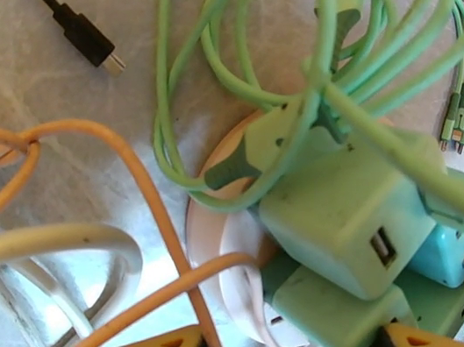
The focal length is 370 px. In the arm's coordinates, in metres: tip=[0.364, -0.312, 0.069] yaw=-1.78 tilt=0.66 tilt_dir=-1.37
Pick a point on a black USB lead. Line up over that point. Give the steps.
Black USB lead: at (84, 37)
Going straight down, the gripper lands at: (297, 331)
Offset right in the picture ~ -0.039 m
Offset up in the picture ~ 0.079 m
Picture right, in the arm's axes = (cos(yaw), sin(yaw)) = (cos(-1.78), sin(-1.78)) = (-0.208, -0.978)
Picture up, in the arm's axes = (-sin(yaw), cos(yaw)) = (0.978, -0.208)
Move = offset right * picture right + offset up * picture up = -0.039 * (-0.208, -0.978) + 0.079 * (0.978, -0.208) = (0.085, 0.022) m
Goal = tip + move = (0.364, -0.312) + (0.085, 0.022) = (0.449, -0.290) m
Length of the move = sqrt(0.085**2 + 0.022**2) = 0.088 m
Lined up before the move (within 0.02 m)? 0.088 >= 0.02, so no
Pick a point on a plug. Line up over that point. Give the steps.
Plug: at (330, 309)
Going straight down, the gripper lands at: (297, 331)
Offset right in the picture ~ 0.008 m
Offset up in the picture ~ 0.006 m
Picture right, in the arm's axes = (cos(yaw), sin(yaw)) = (cos(-1.78), sin(-1.78)) = (-0.208, -0.978)
Picture up, in the arm's axes = (-sin(yaw), cos(yaw)) = (0.978, -0.208)
Move = offset right * picture right + offset up * picture up = 0.008 * (-0.208, -0.978) + 0.006 * (0.978, -0.208) = (0.004, -0.009) m
Goal = tip + move = (0.364, -0.312) + (0.004, -0.009) = (0.368, -0.321) m
Length of the move = sqrt(0.004**2 + (-0.009)**2) = 0.010 m
Lined up before the move (within 0.02 m)? 0.010 < 0.02, so yes
